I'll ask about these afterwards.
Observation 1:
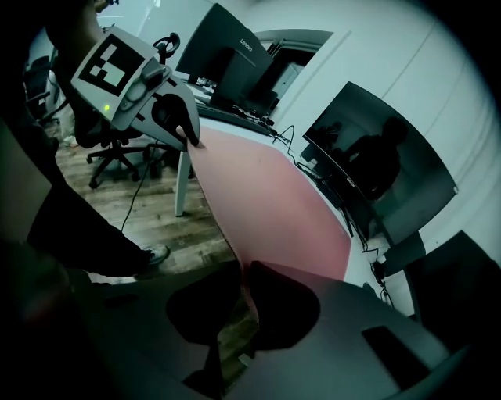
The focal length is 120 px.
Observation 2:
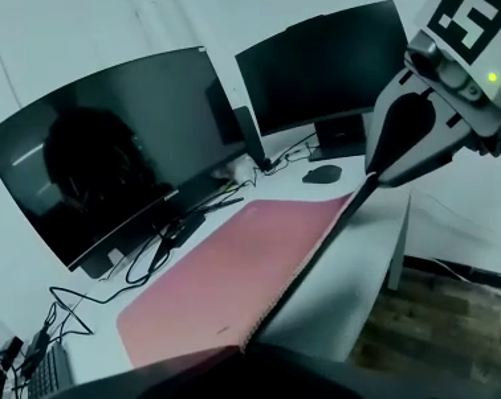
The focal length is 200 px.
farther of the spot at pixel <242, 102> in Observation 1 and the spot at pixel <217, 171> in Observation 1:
the spot at pixel <242, 102> in Observation 1
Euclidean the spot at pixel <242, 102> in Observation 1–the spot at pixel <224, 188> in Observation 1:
117.8cm
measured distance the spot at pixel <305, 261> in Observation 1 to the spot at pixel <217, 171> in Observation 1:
18.9cm
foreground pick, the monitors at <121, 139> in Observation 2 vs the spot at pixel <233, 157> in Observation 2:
the monitors at <121, 139> in Observation 2
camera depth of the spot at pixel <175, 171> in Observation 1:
111.8cm
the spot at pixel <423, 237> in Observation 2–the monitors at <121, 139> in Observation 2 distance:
127.4cm
